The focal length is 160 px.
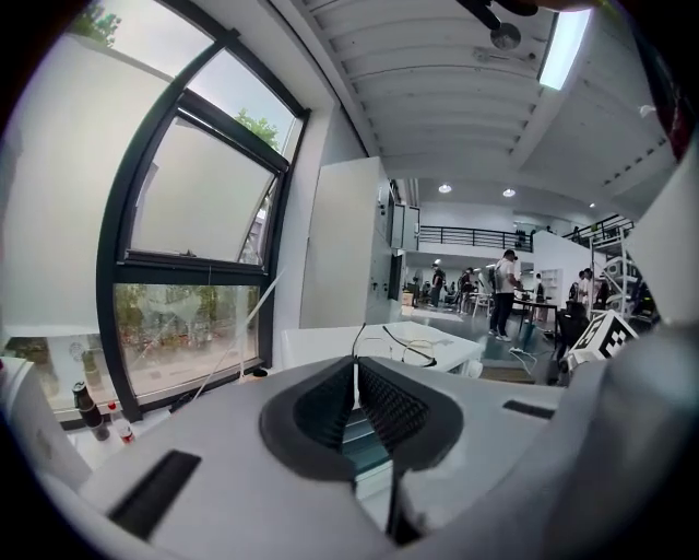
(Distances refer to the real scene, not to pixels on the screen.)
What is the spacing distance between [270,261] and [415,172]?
2.14m

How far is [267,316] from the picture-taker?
1.07m

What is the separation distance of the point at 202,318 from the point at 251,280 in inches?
16.97

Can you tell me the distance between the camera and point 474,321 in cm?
361.0

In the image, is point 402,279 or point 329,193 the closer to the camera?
point 329,193

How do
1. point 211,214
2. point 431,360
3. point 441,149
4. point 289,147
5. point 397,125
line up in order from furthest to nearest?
point 441,149 → point 397,125 → point 289,147 → point 211,214 → point 431,360

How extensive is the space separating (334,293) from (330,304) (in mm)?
68

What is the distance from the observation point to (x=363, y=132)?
1.48 meters

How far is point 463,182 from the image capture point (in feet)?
15.23

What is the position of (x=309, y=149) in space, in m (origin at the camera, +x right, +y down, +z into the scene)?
(-0.322, -0.963, 1.052)

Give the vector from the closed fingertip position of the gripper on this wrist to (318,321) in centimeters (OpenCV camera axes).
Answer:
(-20.5, 21.1, 82.5)

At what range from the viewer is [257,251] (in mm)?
1087

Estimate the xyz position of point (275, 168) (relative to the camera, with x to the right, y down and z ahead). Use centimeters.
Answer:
(-54.9, -77.1, 100.4)

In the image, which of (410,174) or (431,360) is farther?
(410,174)

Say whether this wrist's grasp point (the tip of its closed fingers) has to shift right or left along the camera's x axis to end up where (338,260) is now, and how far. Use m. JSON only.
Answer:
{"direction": "left", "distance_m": 0.085}

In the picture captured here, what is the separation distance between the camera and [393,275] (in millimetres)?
1420

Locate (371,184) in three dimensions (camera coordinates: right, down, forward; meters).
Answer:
(0.111, -0.514, 0.851)

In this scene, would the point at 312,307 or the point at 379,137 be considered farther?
the point at 379,137

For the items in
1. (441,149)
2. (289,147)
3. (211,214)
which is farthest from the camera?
(441,149)

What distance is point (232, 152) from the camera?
0.73 meters

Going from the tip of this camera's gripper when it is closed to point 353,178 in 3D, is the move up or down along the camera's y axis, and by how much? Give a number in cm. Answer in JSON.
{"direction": "up", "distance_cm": 63.0}

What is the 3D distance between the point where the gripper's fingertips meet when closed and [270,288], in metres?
0.77

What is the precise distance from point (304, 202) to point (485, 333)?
373.2 centimetres

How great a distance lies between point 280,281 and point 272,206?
0.53m

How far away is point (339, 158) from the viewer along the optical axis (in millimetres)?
1221

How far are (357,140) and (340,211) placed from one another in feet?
4.37

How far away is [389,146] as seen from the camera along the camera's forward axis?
1.84 metres
